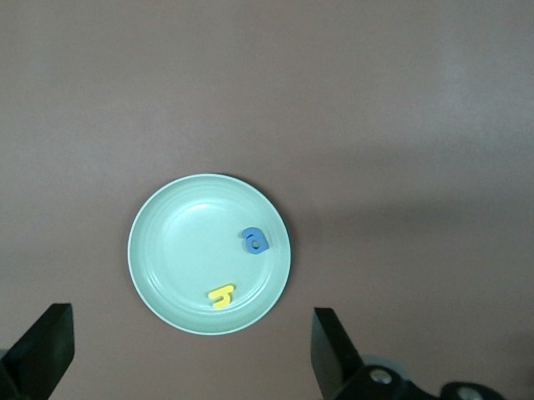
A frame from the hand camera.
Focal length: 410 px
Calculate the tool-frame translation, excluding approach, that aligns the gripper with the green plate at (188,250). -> Move 2.8 centimeters left and 6.6 centimeters down.
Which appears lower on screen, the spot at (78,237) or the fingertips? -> The fingertips are lower in the image.
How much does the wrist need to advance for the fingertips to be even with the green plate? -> 35.0 centimeters along the approach axis.
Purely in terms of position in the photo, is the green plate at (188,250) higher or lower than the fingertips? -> The green plate at (188,250) is higher in the photo.
